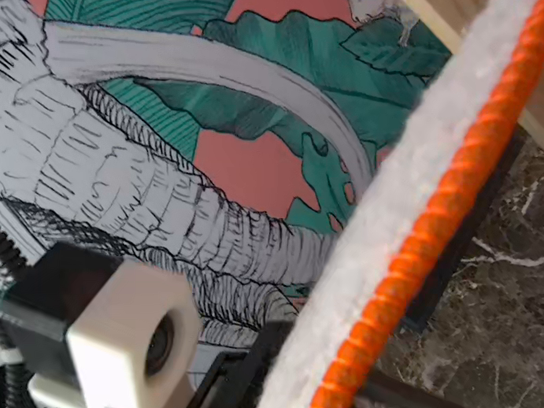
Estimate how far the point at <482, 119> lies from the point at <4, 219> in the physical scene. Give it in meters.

Approximately 0.592 m

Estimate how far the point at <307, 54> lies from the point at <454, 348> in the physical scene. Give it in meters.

Approximately 0.371 m

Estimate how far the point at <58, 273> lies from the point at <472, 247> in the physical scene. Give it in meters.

Approximately 0.581 m

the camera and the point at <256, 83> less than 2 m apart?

Yes

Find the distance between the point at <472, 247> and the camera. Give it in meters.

Approximately 0.639 m

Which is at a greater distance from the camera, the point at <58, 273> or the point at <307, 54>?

The point at <307, 54>

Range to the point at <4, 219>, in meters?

Approximately 0.587 m

